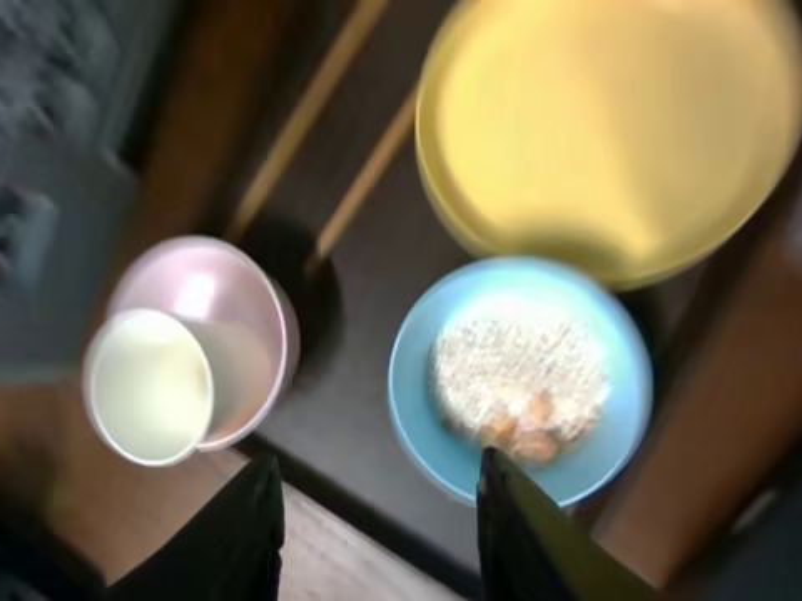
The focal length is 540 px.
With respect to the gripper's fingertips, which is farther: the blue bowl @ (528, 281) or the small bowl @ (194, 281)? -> The small bowl.
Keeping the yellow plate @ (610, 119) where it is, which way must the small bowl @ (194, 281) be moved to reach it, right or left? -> Right.
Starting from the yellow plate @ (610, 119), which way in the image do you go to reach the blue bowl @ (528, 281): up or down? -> Down.
